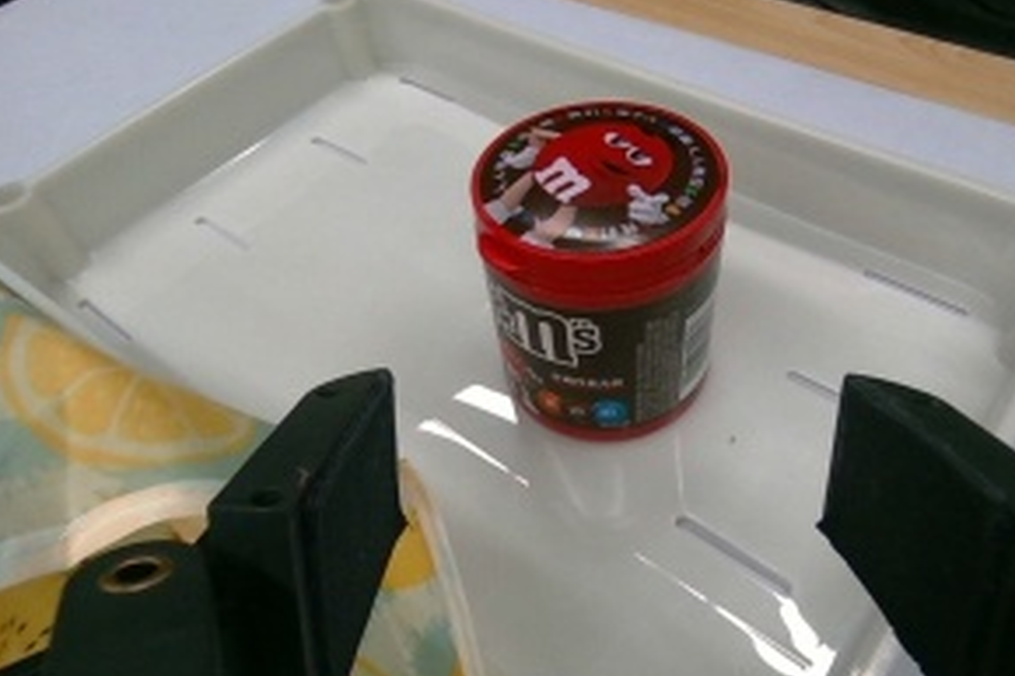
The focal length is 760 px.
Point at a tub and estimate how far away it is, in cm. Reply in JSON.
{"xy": [603, 264], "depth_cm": 17.3}
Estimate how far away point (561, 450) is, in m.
0.23
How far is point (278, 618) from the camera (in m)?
0.07
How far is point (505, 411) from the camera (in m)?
0.24
